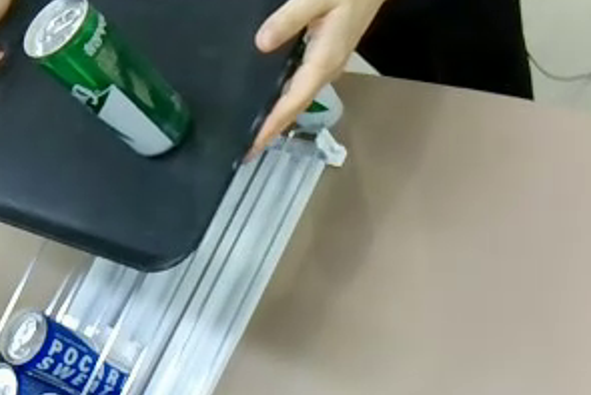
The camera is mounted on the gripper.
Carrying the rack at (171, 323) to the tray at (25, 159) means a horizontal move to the left in the frame.
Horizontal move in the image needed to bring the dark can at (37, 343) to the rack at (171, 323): right.
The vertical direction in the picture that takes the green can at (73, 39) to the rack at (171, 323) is down.
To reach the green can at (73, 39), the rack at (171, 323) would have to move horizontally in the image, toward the left.
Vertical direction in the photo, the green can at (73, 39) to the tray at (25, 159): down.
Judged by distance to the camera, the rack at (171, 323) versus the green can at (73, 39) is farther.
